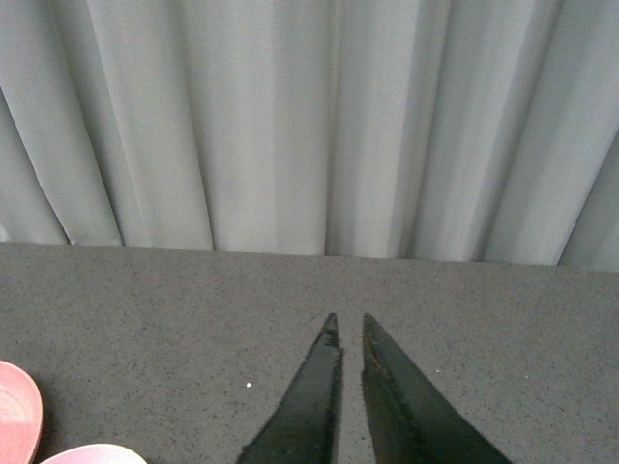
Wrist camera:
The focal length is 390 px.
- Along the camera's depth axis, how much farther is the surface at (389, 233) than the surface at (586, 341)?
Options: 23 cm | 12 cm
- 12 cm
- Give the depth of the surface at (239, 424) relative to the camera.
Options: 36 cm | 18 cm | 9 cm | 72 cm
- 36 cm
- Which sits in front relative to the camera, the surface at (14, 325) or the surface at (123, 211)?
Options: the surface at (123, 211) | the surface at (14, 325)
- the surface at (14, 325)
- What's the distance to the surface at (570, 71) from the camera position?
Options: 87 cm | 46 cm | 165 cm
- 46 cm
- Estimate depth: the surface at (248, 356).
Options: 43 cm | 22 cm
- 43 cm
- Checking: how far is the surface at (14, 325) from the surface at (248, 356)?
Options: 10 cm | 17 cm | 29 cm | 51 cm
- 29 cm
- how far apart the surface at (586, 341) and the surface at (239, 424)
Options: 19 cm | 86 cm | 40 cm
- 40 cm
